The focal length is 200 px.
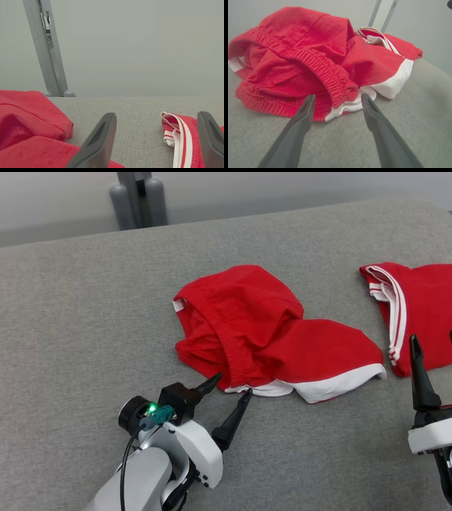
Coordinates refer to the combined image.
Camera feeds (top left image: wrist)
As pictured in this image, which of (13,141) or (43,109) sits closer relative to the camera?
(13,141)

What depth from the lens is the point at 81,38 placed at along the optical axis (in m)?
0.65

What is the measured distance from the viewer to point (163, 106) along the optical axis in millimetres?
368

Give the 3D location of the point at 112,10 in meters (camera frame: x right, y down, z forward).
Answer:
(0.004, -0.207, 0.600)

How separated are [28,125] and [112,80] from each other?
49.3cm

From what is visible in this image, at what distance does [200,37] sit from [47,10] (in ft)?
1.48

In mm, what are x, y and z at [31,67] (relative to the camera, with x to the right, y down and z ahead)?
(-251, -50, 714)

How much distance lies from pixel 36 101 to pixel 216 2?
52.4cm

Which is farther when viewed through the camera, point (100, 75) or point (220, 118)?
point (100, 75)

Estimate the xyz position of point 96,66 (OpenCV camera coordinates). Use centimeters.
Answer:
(-4.6, -5.7, 68.1)

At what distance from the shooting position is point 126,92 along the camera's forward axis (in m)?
0.70

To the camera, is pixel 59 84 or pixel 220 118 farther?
pixel 59 84

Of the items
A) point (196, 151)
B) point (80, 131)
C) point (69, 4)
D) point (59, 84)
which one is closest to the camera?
point (196, 151)

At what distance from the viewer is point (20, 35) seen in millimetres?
674

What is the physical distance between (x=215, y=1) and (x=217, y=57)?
164mm

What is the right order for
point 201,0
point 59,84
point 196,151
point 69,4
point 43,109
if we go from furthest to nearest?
point 59,84, point 69,4, point 201,0, point 43,109, point 196,151

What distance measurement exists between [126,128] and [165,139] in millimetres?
72

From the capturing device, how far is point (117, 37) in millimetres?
629

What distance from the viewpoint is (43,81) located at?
0.73m

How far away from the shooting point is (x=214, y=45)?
0.58m

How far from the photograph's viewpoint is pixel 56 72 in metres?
0.72

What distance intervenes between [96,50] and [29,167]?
0.51m

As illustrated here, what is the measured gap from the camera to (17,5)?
0.64 m
